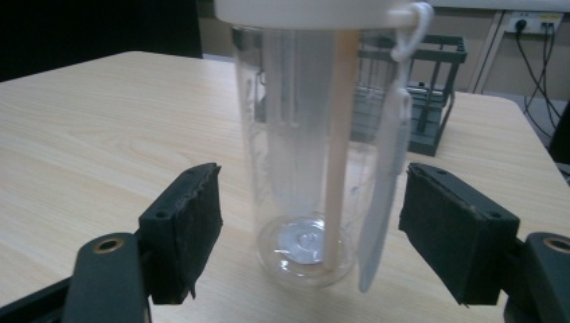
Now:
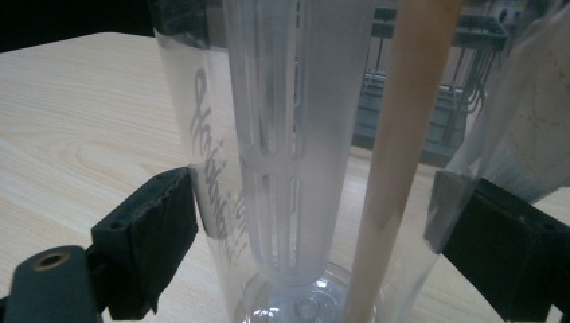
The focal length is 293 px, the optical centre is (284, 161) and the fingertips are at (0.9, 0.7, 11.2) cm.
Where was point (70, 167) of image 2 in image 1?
[127, 155]
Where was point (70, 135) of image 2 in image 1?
[122, 133]
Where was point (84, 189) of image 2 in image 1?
[140, 169]
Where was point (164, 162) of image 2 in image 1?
[197, 151]
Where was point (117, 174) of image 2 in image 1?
[163, 159]
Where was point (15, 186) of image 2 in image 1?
[90, 167]
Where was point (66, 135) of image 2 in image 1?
[119, 133]
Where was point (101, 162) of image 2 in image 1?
[149, 151]
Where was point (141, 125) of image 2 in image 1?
[176, 126]
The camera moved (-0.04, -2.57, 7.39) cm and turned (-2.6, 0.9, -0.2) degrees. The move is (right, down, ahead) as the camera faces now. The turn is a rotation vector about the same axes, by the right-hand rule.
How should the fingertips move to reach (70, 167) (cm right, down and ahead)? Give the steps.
In image 1: (127, 155)
Lens distortion: small
Corrected for the turn = (127, 155) rotated by (2.6, -0.9, 0.2) degrees = (121, 141)
Shift in x = 121 - 70 = 51 px
Pixels from centre = 121 - 284 = -163 px
Depth = (focal length * move right - pixels from centre * move ahead) / shift = (293 * (-0.04) - (-163) * 7.39) / 51 = (-11.72 - (-1204.57)) / 51 = 1192.85 / 51 = 23.4 cm
Right of the camera ~ -17.3 cm
Down from the camera ~ 0.5 cm
From the fingertips = (right, down, depth) - fingertips = (-17.3, 0.5, 23.4) - (0.9, 0.7, 11.2) = (-18.2, -0.2, 12.2) cm
Between the fingers? no
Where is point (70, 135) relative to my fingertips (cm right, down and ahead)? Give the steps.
In image 1: (122, 133)
Lens distortion: small
Corrected for the turn = (122, 133) rotated by (2.6, -0.9, 0.2) degrees = (115, 119)
Shift in x = 115 - 70 = 45 px
Pixels from centre = 115 - 284 = -169 px
Depth = (focal length * move right - pixels from centre * move ahead) / shift = (293 * (-0.04) - (-169) * 7.39) / 45 = (-11.72 - (-1248.91)) / 45 = 1237.19 / 45 = 27.5 cm
Right of the camera ~ -20.3 cm
Down from the camera ~ -2.5 cm
From the fingertips = (right, down, depth) - fingertips = (-20.3, -2.5, 27.5) - (0.9, 0.7, 11.2) = (-21.2, -3.2, 16.3) cm
Between the fingers? no
